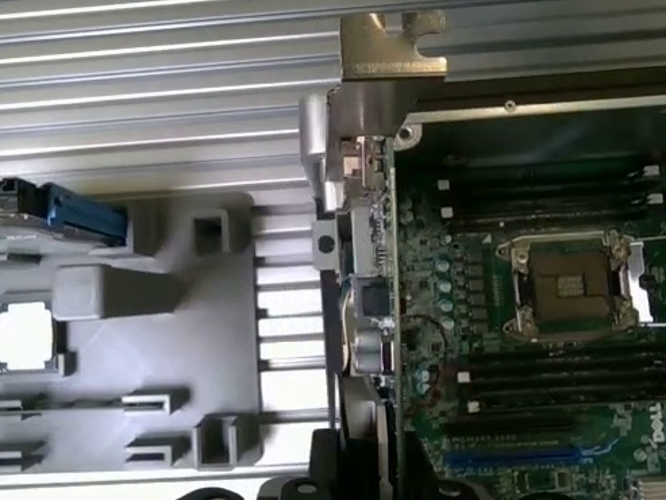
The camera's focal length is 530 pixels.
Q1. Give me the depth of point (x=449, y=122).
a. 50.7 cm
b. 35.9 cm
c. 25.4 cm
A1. c.

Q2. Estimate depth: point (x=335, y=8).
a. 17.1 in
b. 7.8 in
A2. a.

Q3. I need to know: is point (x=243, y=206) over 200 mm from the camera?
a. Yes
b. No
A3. a.

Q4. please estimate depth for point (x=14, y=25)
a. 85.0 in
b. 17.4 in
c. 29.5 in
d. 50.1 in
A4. b.

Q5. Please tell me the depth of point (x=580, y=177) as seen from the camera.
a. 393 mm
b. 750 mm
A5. a.

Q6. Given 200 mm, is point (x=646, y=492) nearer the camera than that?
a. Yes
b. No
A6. b.

